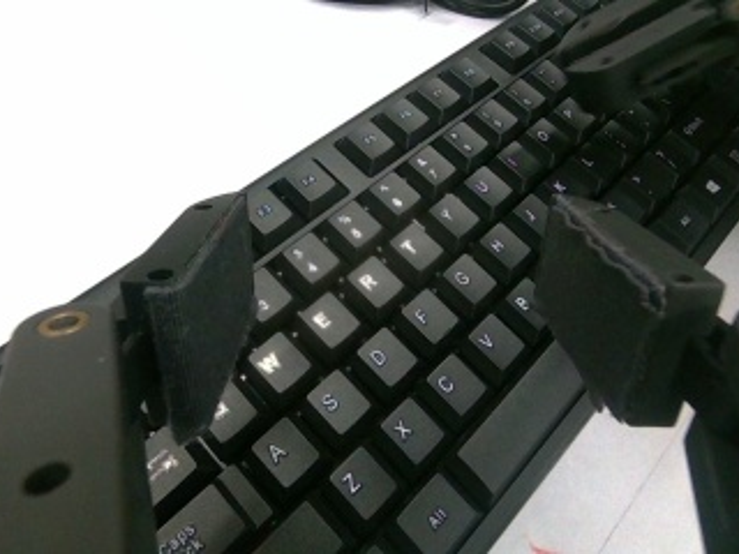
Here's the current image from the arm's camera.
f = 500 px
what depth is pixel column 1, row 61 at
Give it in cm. 19.9 centimeters.
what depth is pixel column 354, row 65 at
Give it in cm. 22.7 centimeters.
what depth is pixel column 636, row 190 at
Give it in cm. 18.6 centimeters.
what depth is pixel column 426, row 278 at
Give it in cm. 15.9 centimeters.
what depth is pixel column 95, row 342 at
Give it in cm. 7.0 centimeters.
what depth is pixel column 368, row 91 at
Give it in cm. 22.0 centimeters.
